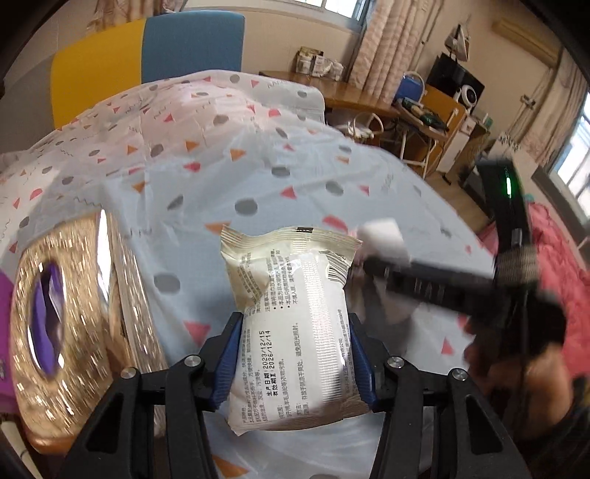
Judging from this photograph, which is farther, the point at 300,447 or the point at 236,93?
the point at 236,93

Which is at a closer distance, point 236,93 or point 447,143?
point 236,93

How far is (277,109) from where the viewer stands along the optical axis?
457 millimetres

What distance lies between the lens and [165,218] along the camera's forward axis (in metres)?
0.257

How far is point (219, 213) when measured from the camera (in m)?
0.284

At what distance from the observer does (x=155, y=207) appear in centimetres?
26.4

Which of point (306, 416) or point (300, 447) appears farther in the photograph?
point (300, 447)

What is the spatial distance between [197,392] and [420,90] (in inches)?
83.00

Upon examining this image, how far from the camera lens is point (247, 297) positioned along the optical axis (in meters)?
0.115

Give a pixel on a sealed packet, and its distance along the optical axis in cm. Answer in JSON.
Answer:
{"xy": [295, 327], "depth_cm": 9.8}

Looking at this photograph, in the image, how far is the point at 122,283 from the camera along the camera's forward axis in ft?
0.402

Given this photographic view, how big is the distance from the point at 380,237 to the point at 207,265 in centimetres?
18.3

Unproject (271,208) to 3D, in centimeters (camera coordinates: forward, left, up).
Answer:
(30.8, 2.9, 6.8)

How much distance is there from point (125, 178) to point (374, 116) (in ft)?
3.238

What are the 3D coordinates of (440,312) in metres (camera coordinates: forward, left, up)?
(0.261, -0.205, -0.076)

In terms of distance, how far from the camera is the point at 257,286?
0.373 feet

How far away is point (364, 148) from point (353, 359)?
20.89 inches

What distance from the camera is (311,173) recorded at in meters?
0.375
